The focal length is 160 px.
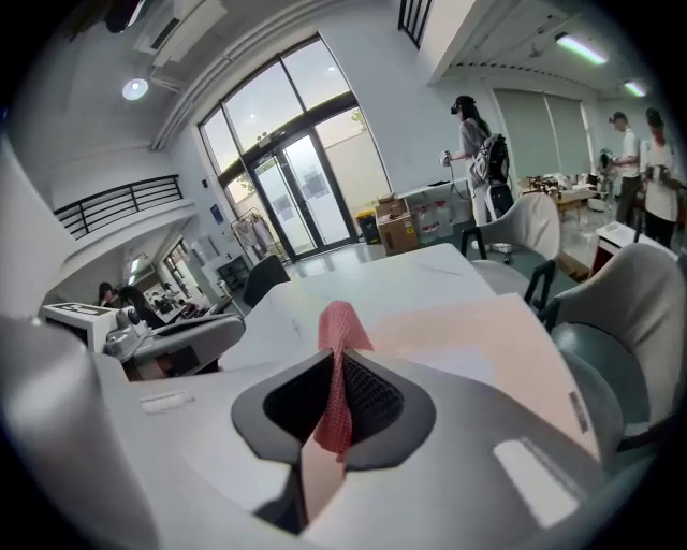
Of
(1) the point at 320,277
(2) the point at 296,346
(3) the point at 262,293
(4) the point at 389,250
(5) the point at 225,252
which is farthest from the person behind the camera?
(5) the point at 225,252

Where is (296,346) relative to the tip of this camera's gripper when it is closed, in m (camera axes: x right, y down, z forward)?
(-0.085, 0.107, 0.211)

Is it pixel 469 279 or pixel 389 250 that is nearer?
pixel 469 279

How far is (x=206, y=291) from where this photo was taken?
153.32 inches

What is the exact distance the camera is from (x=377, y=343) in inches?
9.98

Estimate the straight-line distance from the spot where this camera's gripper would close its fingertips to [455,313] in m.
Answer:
0.23

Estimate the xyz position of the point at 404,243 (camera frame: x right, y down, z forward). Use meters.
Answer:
(0.835, -0.356, 2.047)

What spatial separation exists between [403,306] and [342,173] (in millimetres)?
2915

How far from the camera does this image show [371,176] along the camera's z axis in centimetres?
253.2

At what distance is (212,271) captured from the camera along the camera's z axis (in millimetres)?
3645

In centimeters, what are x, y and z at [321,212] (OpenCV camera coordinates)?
(-36.9, -112.7, 304.4)

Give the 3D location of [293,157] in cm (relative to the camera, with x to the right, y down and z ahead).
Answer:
(-87.0, -209.5, 261.1)

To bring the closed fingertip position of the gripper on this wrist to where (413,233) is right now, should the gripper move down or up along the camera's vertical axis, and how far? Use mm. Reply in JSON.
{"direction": "up", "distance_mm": 521}

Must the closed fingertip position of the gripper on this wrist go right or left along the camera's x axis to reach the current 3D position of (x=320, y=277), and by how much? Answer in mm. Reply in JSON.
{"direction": "left", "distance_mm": 65}

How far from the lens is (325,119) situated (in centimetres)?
217.8

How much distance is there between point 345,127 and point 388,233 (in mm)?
1992

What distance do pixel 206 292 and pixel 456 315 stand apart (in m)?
5.50

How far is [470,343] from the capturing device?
0.18 m

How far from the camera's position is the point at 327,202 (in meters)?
2.93

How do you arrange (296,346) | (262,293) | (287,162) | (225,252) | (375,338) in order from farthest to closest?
(225,252) > (287,162) > (262,293) > (296,346) > (375,338)

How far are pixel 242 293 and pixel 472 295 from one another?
4031 mm

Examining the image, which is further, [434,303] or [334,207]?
[334,207]

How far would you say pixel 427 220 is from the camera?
1937 mm

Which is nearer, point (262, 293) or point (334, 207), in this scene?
point (262, 293)

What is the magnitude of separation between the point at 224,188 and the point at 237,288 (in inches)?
97.63

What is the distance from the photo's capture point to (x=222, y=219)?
3223 mm

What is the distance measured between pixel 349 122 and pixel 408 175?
52.60 inches
